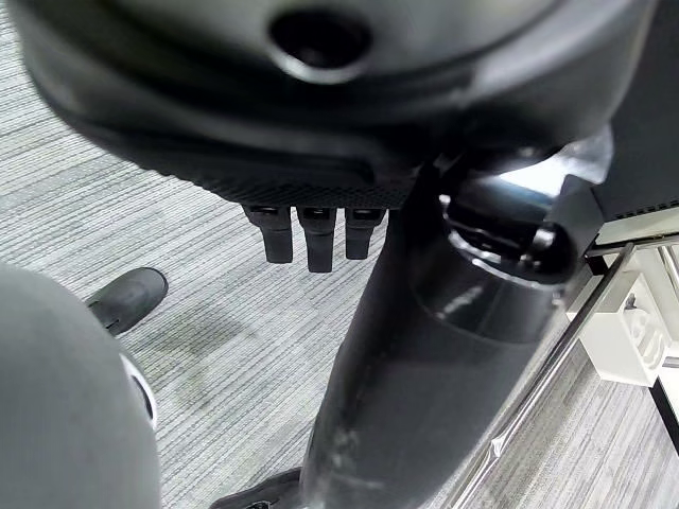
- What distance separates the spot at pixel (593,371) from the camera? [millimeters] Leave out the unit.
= 1061
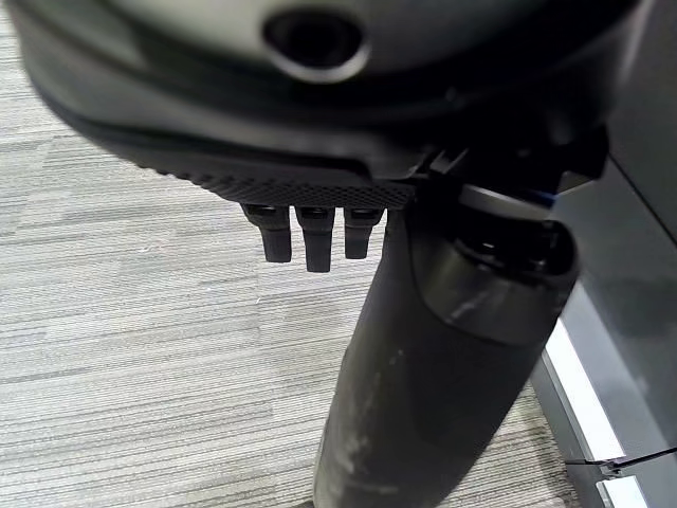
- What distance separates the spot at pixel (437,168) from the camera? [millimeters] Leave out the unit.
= 67
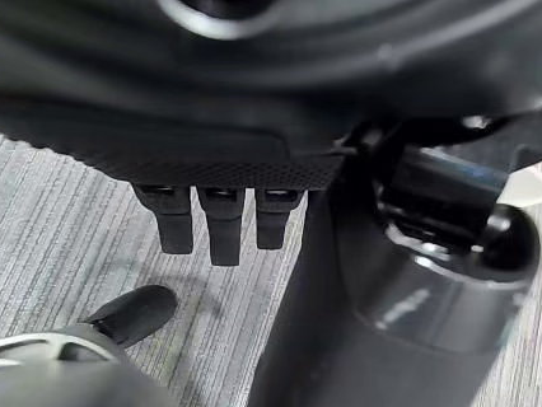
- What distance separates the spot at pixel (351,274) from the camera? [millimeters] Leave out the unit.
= 71
